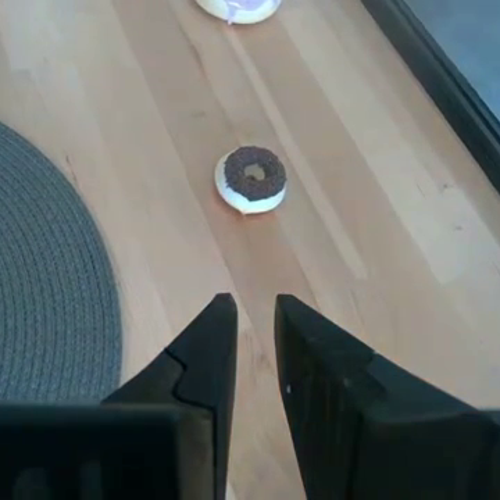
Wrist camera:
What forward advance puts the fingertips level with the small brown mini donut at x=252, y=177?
Around 8.3 inches

